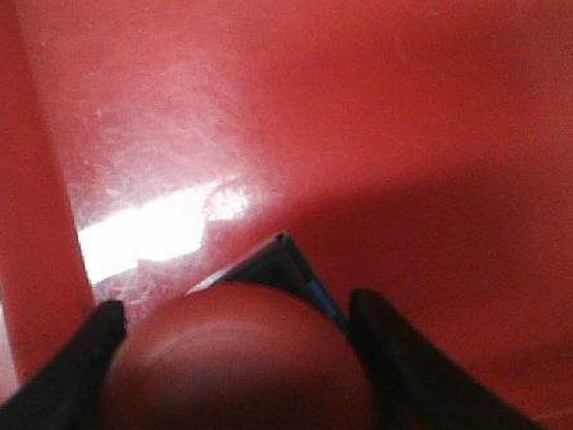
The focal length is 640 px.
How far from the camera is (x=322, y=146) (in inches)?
6.74

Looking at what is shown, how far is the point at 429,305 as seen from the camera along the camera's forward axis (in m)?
0.175

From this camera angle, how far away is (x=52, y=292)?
16.4 centimetres

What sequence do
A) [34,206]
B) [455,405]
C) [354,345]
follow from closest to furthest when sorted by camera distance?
1. [455,405]
2. [354,345]
3. [34,206]

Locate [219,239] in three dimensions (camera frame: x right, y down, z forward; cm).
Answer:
(-1.8, 0.7, 17.3)

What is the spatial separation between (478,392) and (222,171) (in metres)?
0.106

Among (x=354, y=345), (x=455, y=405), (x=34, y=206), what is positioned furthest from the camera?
(x=34, y=206)

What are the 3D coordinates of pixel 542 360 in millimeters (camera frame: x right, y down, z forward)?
(67, 38, 176)

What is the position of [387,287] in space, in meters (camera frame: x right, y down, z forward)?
(0.027, 0.019, 0.174)

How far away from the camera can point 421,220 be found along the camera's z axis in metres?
0.173

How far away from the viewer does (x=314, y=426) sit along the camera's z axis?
0.082 metres

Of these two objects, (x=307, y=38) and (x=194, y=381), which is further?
(x=307, y=38)

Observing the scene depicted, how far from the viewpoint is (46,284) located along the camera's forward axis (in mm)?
163

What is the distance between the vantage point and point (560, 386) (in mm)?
177

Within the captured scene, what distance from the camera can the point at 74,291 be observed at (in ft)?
0.558

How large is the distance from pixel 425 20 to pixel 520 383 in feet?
0.324

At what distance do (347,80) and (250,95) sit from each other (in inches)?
1.03

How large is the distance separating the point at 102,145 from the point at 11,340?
55 mm

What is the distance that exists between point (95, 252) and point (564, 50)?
13.6 centimetres

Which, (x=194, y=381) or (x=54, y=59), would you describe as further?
(x=54, y=59)

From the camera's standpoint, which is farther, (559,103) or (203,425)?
(559,103)

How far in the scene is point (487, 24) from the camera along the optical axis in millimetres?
171

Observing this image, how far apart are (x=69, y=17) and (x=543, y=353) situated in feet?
0.510
